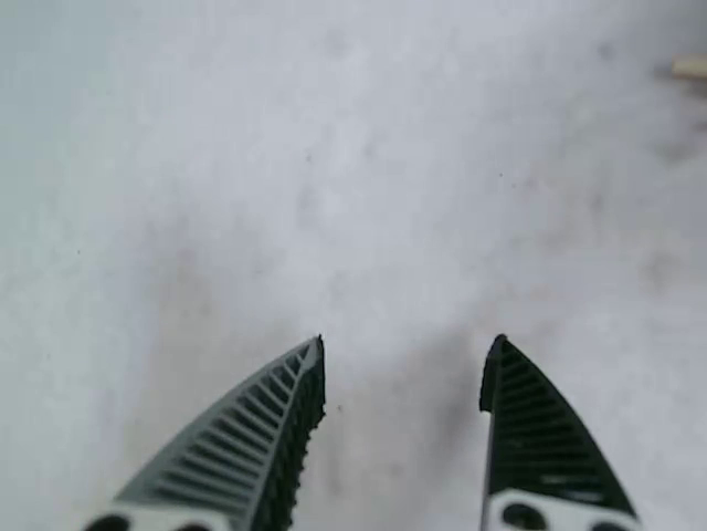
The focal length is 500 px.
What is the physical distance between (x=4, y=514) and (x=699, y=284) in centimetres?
24.8

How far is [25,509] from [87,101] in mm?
166

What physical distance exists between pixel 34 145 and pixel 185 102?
80 mm

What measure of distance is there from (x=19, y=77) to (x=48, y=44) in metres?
0.021

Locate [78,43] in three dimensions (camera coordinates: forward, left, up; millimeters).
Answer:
(222, 122, 99)

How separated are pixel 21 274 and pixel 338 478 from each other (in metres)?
0.161

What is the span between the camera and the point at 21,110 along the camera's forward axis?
22.8 cm

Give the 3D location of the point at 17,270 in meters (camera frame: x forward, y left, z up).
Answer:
(0.212, 0.143, -0.001)

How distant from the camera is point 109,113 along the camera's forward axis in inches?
8.26

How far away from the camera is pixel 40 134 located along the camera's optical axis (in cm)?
22.2

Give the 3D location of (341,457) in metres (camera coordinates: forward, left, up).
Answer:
(0.148, 0.003, -0.056)

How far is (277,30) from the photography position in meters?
0.185

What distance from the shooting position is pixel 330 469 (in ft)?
0.489

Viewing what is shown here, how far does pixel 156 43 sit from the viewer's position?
20.6cm

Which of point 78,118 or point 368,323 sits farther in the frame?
point 78,118

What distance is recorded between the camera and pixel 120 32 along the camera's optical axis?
0.214m

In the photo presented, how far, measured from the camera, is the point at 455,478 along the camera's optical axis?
0.451ft

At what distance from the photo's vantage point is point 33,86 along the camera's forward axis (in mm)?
228

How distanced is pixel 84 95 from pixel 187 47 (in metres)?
0.055
